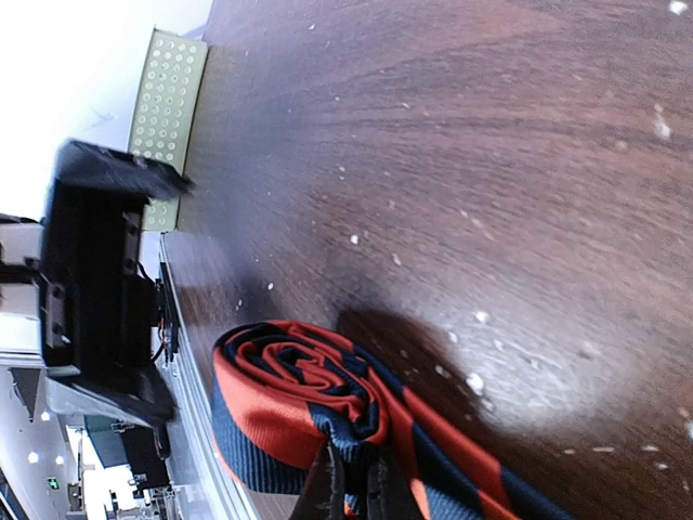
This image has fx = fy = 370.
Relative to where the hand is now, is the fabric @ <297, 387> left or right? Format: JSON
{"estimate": "left"}
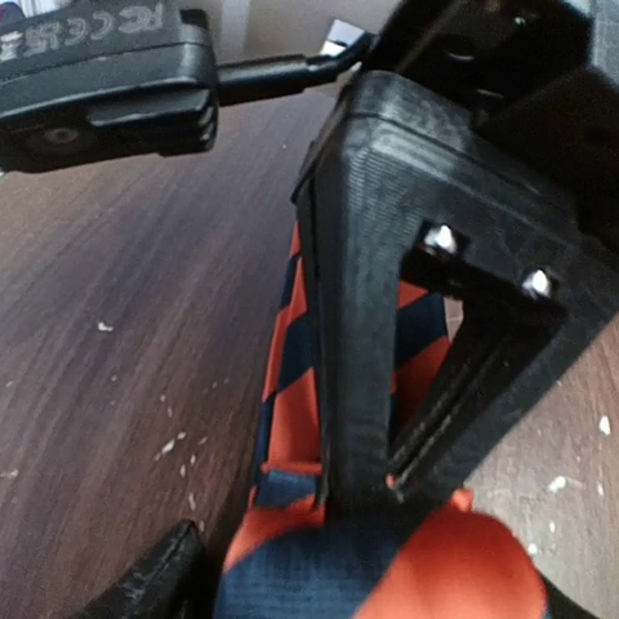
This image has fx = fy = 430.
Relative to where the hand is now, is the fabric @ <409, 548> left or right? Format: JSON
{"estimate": "right"}
